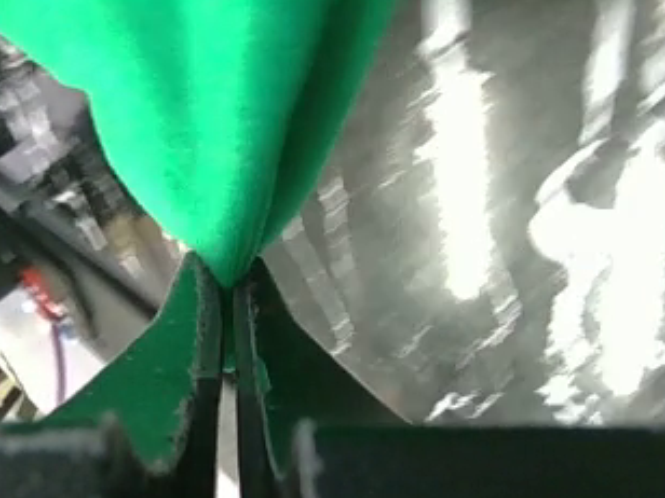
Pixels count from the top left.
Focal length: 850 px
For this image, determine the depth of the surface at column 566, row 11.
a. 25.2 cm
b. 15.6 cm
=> b
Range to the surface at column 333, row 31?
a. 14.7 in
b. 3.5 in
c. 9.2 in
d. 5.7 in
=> d
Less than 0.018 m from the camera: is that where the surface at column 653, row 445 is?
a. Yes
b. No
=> b
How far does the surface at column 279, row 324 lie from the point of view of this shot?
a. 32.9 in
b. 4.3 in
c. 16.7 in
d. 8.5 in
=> b
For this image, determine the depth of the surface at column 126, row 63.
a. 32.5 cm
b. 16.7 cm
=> b
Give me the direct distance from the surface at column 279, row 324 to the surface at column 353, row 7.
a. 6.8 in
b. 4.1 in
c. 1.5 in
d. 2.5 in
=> d
